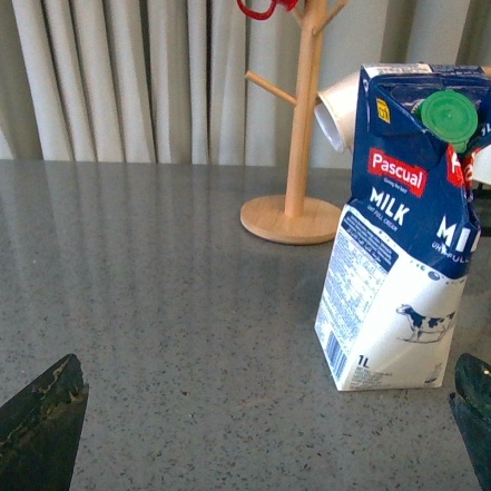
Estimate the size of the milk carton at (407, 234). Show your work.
True size ≈ 19.8 cm
Edges: (380, 387), (438, 66)
Apparent size = sqrt((438 - 380)^2 + (387 - 66)^2) = 326 px
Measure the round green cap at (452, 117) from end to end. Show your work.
True size ≈ 3.0 cm
Edges: (426, 98), (473, 133)
Apparent size = sqrt((473 - 426)^2 + (133 - 98)^2) = 59 px
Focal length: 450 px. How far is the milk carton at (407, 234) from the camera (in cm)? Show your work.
Depth = focal length * true size / apparent size = 450 * 19.8 / 326 = 27.3 cm
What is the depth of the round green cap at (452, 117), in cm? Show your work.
Depth = focal length * true size / apparent size = 450 * 3.0 / 59 = 22.9 cm
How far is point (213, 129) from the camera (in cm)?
71.7
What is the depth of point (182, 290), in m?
0.409
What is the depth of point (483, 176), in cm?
48.0
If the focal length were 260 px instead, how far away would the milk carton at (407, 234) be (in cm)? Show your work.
Depth = focal length * true size / apparent size = 260 * 19.8 / 326 = 15.8 cm
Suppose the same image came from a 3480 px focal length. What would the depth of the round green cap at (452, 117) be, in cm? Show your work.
Depth = focal length * true size / apparent size = 3480 * 3.0 / 59 = 176.9 cm
